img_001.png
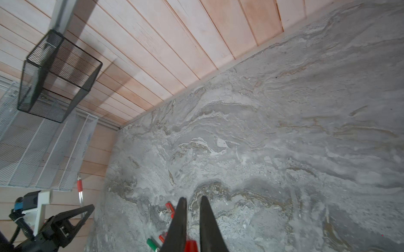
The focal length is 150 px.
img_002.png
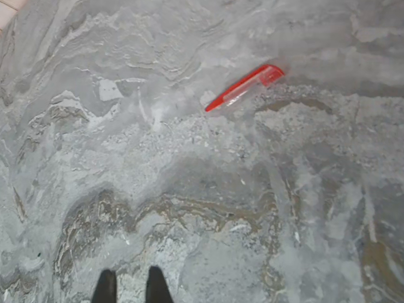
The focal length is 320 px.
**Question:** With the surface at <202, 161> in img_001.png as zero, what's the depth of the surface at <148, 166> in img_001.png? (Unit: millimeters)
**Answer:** 153 mm

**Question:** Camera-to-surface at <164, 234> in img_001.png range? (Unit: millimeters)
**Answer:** 387 mm

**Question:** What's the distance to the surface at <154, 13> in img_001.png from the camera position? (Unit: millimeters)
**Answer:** 369 mm

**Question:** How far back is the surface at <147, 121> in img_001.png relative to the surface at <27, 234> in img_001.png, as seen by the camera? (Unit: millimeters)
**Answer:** 366 mm

